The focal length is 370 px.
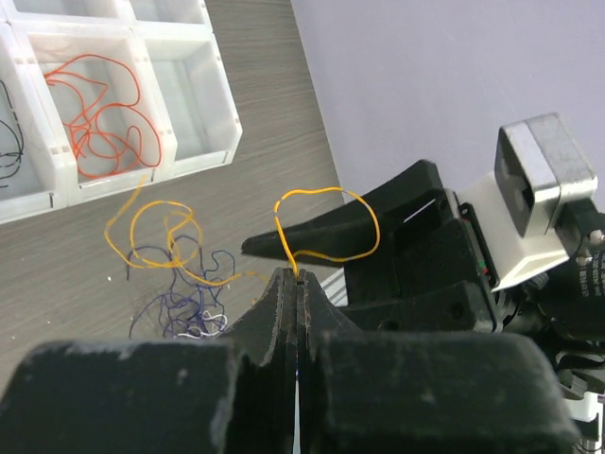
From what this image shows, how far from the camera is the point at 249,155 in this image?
65.5 centimetres

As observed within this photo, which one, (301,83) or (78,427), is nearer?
(78,427)

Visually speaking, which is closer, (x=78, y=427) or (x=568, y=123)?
(x=78, y=427)

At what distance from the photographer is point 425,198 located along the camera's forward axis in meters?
0.20

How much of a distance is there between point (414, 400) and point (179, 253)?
55.6 cm

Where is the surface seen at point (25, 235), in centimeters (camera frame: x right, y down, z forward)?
(-31.6, 0.8, 41.7)

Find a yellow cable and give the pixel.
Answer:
(326, 225)

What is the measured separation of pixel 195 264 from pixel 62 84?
290 millimetres

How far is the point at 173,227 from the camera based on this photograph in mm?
547

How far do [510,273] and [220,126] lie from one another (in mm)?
476

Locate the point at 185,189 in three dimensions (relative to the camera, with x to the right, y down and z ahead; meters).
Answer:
(-0.179, -0.060, 0.564)

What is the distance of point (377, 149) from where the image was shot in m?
0.80

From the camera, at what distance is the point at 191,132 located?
0.57 meters

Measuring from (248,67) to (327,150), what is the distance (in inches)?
9.52

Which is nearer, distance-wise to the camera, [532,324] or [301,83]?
[532,324]

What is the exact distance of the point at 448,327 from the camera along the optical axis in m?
0.16

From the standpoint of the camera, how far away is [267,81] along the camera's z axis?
0.69 m

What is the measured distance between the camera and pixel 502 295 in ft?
0.72
